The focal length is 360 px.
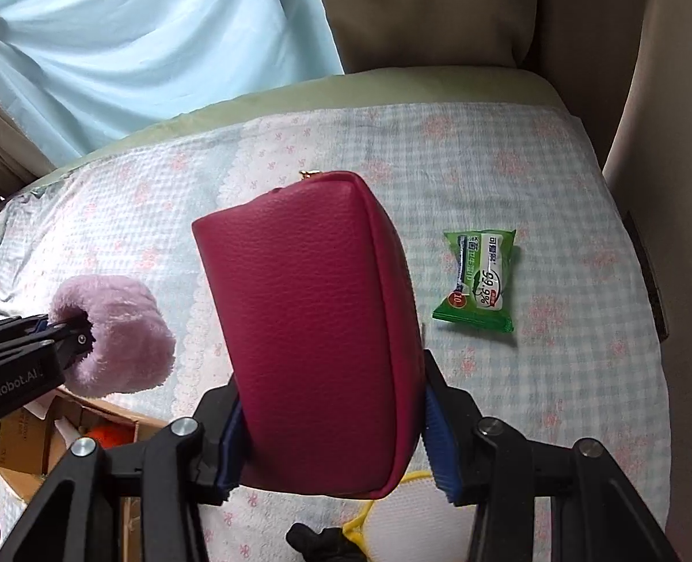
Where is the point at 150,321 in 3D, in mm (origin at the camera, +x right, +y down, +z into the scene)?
(-85, 18, 137)

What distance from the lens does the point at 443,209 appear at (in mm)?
393

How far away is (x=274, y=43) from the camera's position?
72.8 centimetres

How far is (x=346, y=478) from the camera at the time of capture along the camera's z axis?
0.09m

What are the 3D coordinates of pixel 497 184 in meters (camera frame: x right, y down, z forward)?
(0.184, -0.115, 0.389)

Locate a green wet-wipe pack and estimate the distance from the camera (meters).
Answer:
(478, 282), 0.303 meters

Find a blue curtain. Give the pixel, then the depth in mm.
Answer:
(149, 8), 588 mm

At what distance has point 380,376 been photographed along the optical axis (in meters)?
0.09

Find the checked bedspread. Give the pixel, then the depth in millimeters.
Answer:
(564, 365), 283 millimeters

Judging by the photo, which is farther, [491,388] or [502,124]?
[502,124]

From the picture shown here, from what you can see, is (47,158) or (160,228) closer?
(160,228)

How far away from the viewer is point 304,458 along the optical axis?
0.09 meters

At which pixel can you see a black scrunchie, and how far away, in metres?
[328,555], 0.230 metres

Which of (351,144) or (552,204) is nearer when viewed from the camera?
(552,204)

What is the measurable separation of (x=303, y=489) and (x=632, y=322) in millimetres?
356

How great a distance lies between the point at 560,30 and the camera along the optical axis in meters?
0.40

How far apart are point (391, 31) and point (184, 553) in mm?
684

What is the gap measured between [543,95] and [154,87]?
1.00 meters

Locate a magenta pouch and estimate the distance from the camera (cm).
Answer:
(322, 331), 8.7 cm

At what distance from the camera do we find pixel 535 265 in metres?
0.34

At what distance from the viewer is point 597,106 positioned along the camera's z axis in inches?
19.10

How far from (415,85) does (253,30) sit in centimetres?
48.4
